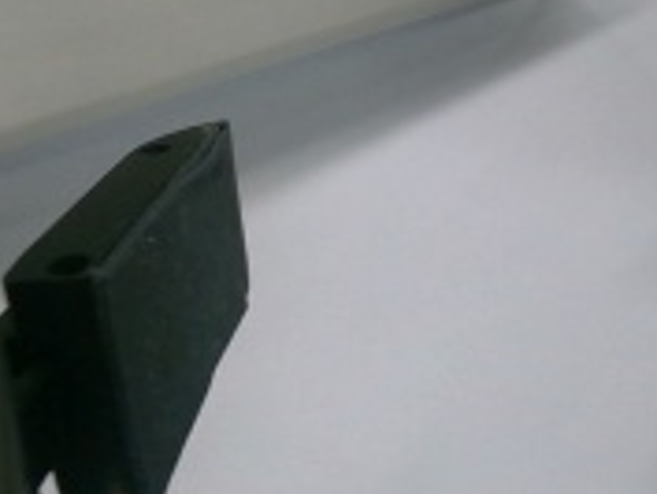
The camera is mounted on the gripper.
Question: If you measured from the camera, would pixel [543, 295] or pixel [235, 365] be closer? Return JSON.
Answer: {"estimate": "pixel [235, 365]"}

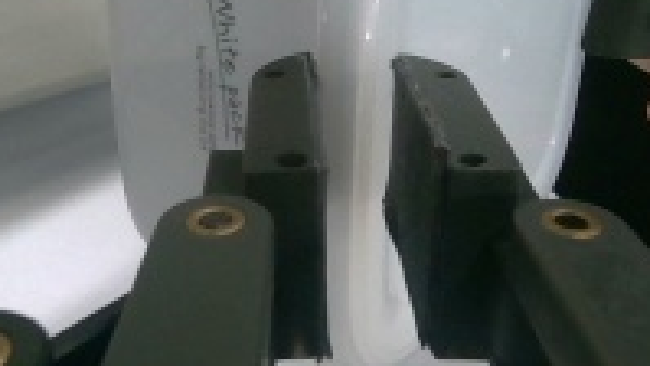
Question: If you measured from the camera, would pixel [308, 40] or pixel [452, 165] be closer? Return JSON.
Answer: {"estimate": "pixel [452, 165]"}

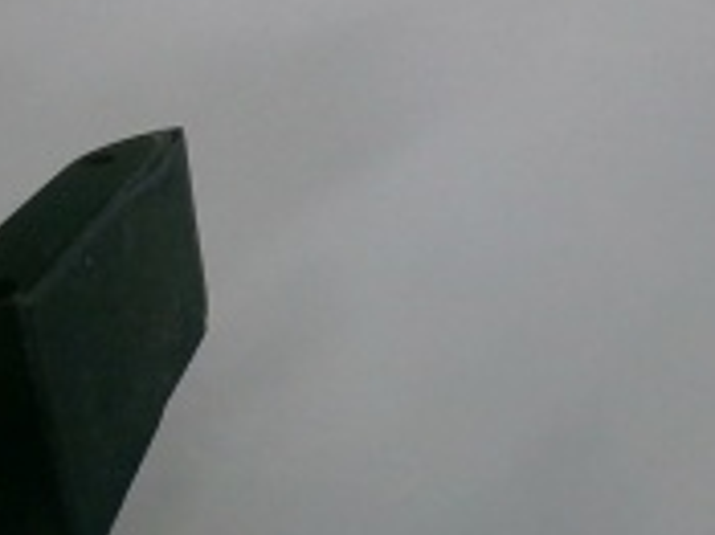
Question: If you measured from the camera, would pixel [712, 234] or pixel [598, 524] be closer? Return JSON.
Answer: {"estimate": "pixel [598, 524]"}

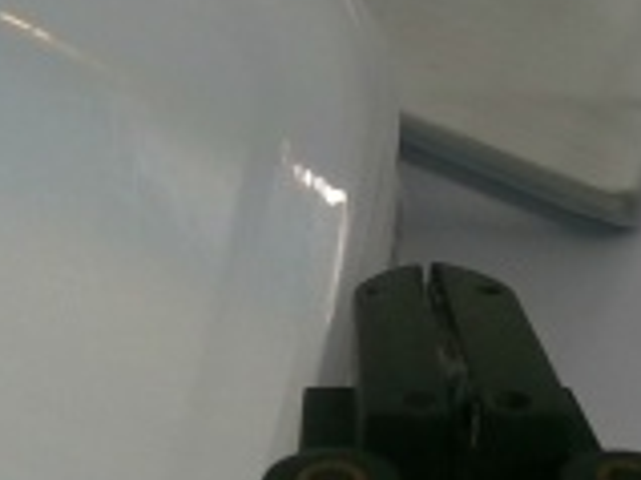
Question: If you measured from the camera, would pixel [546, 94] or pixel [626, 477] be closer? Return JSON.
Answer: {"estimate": "pixel [626, 477]"}

